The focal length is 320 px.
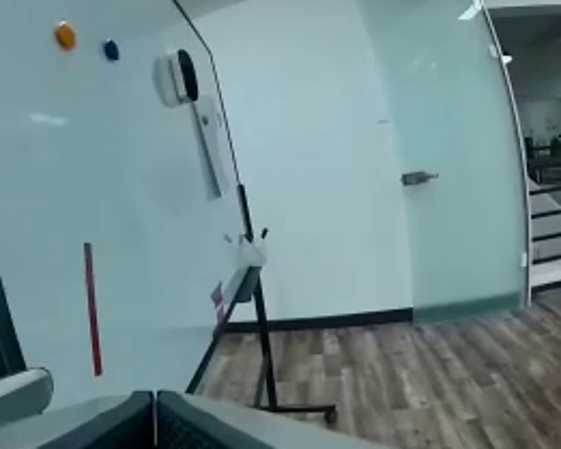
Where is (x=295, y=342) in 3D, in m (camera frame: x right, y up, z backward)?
(0.137, -0.846, -2.364)

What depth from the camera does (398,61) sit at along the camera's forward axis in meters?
2.197

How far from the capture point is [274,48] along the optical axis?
7.422 feet

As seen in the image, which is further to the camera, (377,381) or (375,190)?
(375,190)

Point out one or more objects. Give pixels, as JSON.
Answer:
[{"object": "board", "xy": [82, 179]}]

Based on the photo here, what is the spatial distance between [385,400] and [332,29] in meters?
2.303

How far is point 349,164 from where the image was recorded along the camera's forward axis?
233.4cm

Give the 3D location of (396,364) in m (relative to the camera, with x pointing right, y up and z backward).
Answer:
(0.731, -0.813, -1.964)

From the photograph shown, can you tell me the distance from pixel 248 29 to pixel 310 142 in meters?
0.964

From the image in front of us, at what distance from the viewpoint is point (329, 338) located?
2.378m

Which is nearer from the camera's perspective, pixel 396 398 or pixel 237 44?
pixel 396 398

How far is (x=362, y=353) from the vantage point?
2134mm

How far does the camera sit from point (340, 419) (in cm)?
153.0

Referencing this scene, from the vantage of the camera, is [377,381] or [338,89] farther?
[338,89]

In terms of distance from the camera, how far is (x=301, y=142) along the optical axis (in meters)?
2.346

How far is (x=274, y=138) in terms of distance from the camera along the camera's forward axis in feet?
7.737

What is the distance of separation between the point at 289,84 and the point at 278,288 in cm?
149.3

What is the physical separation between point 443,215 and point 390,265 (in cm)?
49.2
